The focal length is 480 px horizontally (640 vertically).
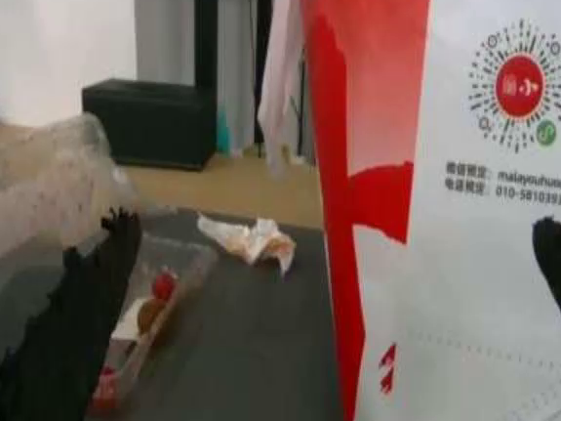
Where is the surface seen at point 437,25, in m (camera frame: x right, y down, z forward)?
(0.078, -0.068, 0.234)

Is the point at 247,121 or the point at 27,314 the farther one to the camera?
the point at 247,121

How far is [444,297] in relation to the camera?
0.828ft

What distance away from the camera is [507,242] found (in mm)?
237

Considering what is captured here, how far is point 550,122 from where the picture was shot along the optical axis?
8.82 inches

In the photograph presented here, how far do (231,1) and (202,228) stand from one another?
893 mm

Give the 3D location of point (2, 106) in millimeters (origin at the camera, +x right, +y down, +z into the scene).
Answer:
(-593, -166, 1045)

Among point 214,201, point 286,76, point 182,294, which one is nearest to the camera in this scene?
point 286,76

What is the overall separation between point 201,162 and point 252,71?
79.7cm

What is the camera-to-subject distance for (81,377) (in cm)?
9.7

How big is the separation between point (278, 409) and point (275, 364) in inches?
1.81

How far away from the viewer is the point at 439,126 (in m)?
0.239

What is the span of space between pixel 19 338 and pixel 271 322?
381 millimetres

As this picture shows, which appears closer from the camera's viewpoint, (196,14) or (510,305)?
(510,305)

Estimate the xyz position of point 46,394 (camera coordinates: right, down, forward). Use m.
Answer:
(-0.042, 0.025, 0.086)

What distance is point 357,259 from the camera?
280mm

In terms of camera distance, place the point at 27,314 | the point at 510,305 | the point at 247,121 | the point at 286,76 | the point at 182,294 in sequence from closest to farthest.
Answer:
the point at 27,314 → the point at 510,305 → the point at 286,76 → the point at 182,294 → the point at 247,121

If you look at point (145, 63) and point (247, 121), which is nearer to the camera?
point (145, 63)

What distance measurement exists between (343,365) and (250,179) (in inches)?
20.25

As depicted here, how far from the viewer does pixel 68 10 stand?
3.151ft

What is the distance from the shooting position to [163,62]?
104.5cm

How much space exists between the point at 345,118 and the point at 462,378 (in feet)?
0.421

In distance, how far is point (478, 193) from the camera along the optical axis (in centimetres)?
23.7
